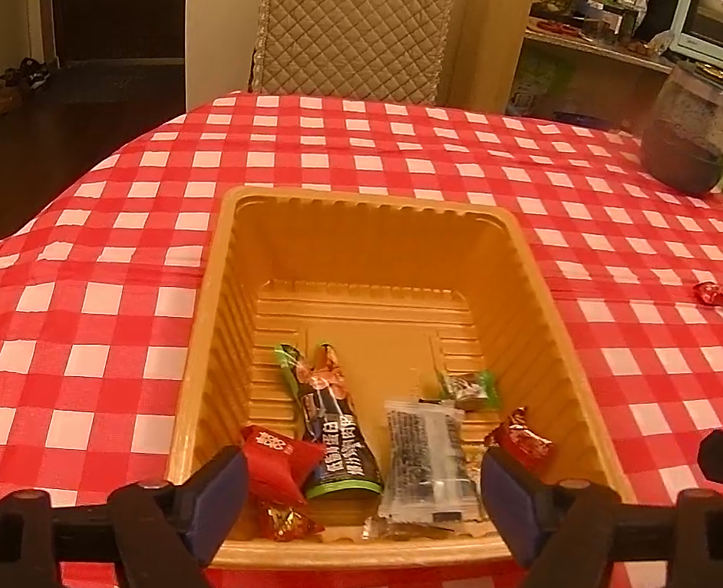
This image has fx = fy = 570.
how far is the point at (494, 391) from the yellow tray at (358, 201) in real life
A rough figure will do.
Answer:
about 17 cm
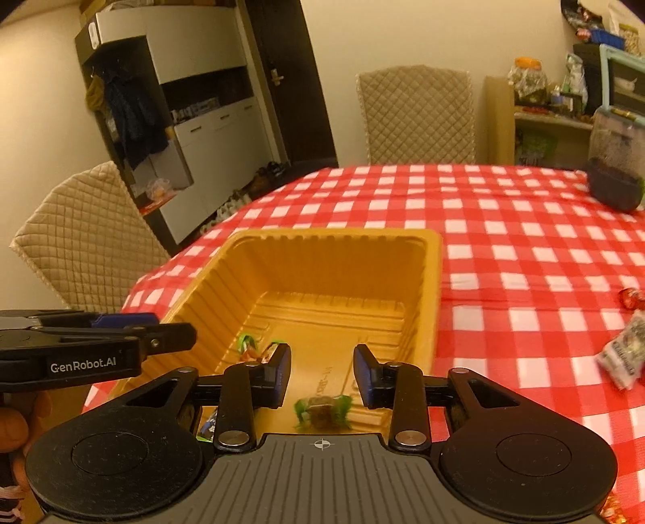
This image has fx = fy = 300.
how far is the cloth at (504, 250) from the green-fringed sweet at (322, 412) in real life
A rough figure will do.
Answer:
about 28 cm
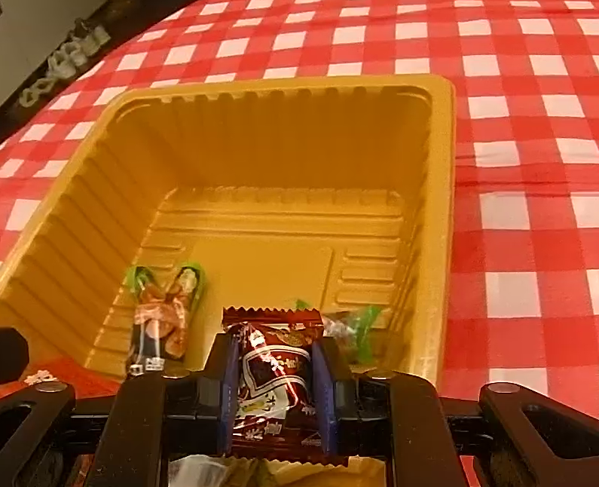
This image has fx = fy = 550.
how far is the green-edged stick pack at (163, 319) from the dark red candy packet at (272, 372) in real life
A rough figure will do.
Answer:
about 16 cm
